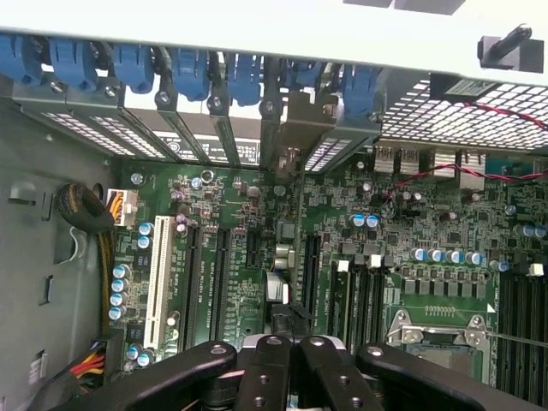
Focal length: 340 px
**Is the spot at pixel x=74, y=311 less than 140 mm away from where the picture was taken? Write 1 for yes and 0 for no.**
0

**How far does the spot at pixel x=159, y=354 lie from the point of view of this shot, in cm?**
22.6 cm from the camera.

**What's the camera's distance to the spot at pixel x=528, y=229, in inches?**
About 9.4 in from the camera.

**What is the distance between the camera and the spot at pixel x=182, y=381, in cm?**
Estimated at 8.6 cm.

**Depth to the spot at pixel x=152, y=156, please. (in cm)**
Approximately 22.1 cm.

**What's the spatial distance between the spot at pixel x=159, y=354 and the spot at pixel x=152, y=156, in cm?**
Roughly 13.3 cm in a straight line.

